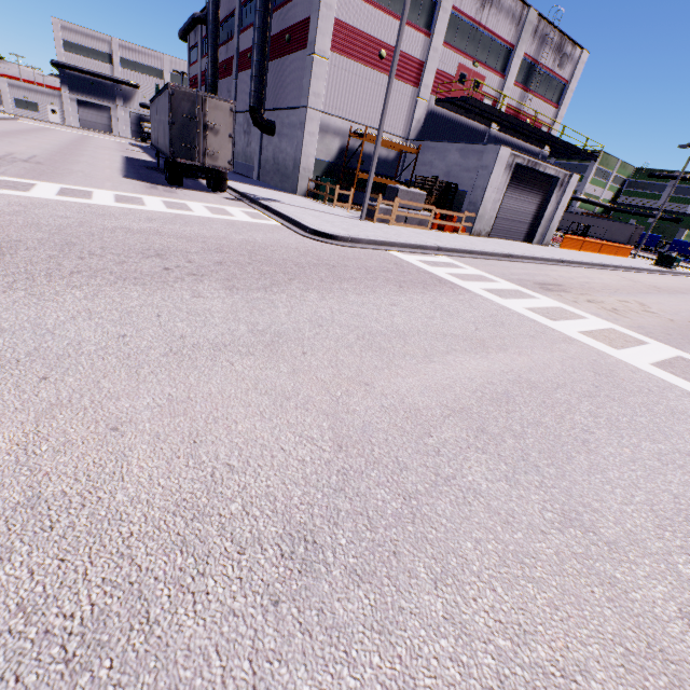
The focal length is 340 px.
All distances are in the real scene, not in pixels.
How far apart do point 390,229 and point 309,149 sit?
9761mm

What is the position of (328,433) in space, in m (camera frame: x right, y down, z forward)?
(-0.15, 0.81, 3.14)

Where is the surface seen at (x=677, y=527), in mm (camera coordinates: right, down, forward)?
(2845, 1563, 2951)

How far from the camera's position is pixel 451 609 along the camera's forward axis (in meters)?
2.01

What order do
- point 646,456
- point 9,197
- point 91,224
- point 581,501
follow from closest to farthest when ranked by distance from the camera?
point 581,501 → point 646,456 → point 91,224 → point 9,197

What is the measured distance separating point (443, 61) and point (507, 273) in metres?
19.6

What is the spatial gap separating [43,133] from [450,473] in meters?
46.8

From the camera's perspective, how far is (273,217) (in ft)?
44.5

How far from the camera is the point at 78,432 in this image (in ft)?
8.55

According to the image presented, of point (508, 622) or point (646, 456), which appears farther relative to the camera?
point (646, 456)

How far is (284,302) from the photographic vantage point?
5.84m

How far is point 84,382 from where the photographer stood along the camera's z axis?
312cm

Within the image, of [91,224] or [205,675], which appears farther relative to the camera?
[91,224]

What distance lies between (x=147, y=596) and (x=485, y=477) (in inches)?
102

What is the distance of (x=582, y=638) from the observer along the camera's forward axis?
2006 millimetres

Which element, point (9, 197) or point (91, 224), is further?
point (9, 197)

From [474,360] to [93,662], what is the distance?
4.97 metres

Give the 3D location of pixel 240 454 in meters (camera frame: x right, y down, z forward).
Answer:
(-0.82, 0.87, 2.73)

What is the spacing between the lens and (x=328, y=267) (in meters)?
8.49

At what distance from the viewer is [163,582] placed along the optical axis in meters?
1.84

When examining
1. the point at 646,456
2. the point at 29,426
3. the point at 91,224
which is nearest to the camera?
the point at 29,426

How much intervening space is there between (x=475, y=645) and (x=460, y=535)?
0.66 meters

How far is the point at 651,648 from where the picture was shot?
6.67 feet
